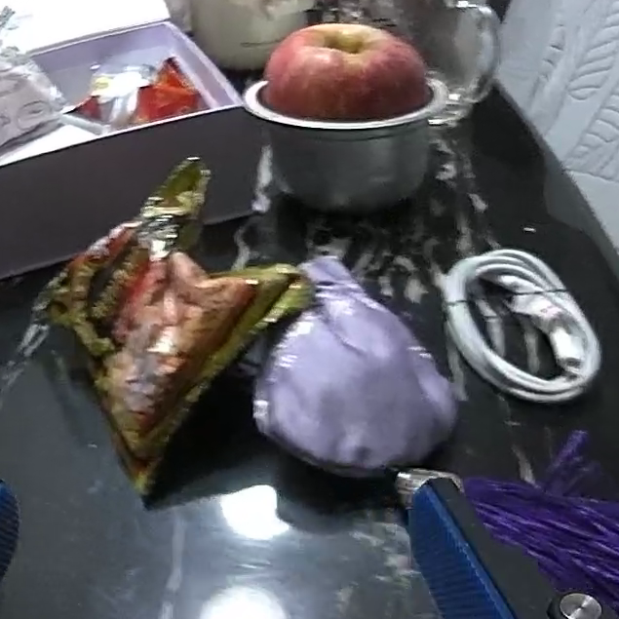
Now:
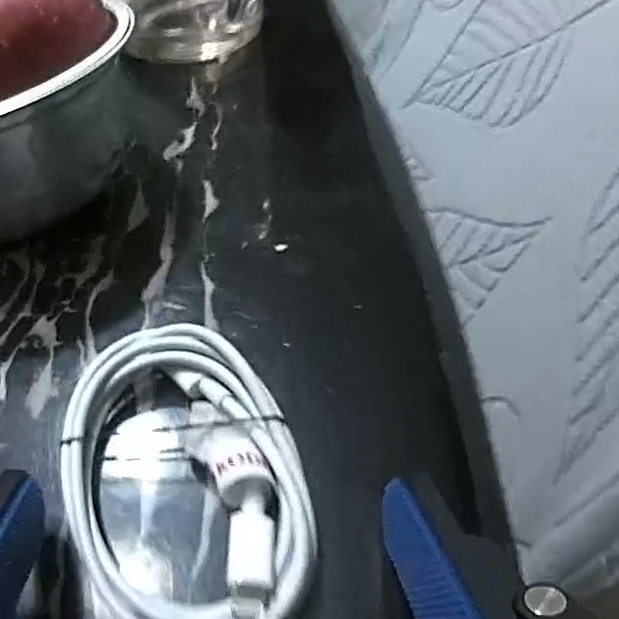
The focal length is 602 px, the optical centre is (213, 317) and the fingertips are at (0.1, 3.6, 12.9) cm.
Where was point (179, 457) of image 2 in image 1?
[506, 320]
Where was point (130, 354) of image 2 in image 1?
[476, 265]
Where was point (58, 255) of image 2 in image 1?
[394, 225]
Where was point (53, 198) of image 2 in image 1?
[396, 188]
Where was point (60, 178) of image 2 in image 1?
[405, 175]
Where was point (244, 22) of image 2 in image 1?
[476, 100]
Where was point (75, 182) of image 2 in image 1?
[411, 181]
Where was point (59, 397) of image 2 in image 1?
[429, 292]
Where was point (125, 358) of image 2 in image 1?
[474, 267]
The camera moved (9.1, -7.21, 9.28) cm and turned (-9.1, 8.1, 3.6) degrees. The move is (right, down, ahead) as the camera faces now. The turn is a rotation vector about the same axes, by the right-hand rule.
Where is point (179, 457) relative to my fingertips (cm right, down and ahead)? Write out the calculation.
Match in image 1: (506, 320)
Lens distortion: significant, but it mostly cancels in the depth
Without the rotation = (506, 320) rotated by (9.1, -8.1, -3.6) degrees = (407, 211)
Parallax in y = 211 - 457 = -246 px
Pixels from centre = 211 - 317 = -106 px
Depth = (focal length * move down - pixels from centre * move ahead) / parallax = (602 * (-7.21) - (-106) * 9.28) / (-246) = (-4340.42 - (-983.68)) / (-246) = -3356.74 / (-246) = 13.6 cm
Right of the camera = (x - centre x) * depth / focal length = (179 - 213) * 13.6 / 602 = -0.8 cm
Down from the camera = (y - centre y) * depth / focal length = (457 - 317) * 13.6 / 602 = 3.2 cm
Offset = (right, down, depth) - fingertips = (-0.8, 3.2, 13.6) - (0.1, 3.6, 12.9) = (-0.9, -0.4, 0.7) cm
If I closed now, would that point be between the fingertips? maybe
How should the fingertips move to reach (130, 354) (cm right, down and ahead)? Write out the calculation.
Match in image 1: (476, 265)
Lens distortion: too large to triangulate
Estimated depth ≈ 13.9 cm
Right of the camera = (x - centre x) * depth / focal length = (130 - 213) * 13.9 / 602 = -1.9 cm
Down from the camera = (y - centre y) * depth / focal length = (354 - 317) * 13.9 / 602 = 0.9 cm
Offset = (right, down, depth) - fingertips = (-1.9, 0.9, 13.9) - (0.1, 3.6, 12.9) = (-2.0, -2.7, 1.0) cm
If I closed now, would that point be between the fingertips? no
